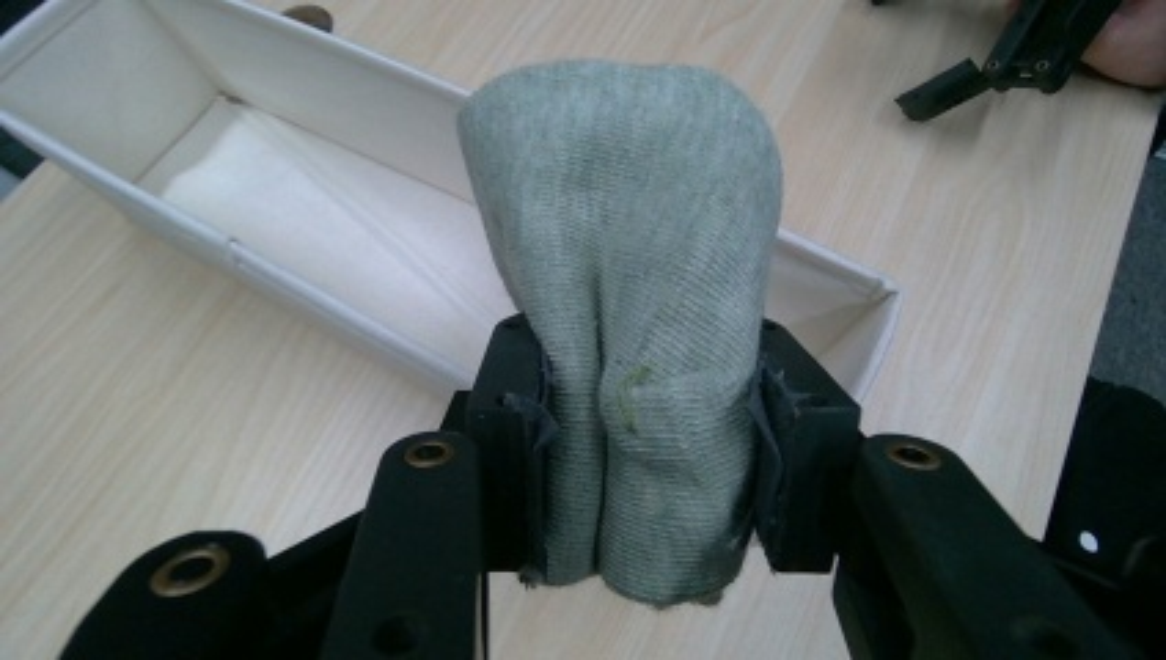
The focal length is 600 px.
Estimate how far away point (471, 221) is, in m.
0.338
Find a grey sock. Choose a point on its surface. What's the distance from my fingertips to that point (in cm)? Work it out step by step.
Where the fingertips would meet: at (634, 369), depth ≈ 11.4 cm
Grey sock: at (625, 276), depth ≈ 8.8 cm
Forward = object depth − fingertip depth = 8.8 − 11.4 = -2.6 cm
Right of the fingertips ≈ -0.3 cm
Down from the fingertips ≈ -1.5 cm
Straight-line distance = √(forward² + right² + down²) = √((-2.6)² + (-0.3)² + (-1.5)²) = 3.0 cm
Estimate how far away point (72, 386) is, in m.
0.323
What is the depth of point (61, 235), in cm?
36.3
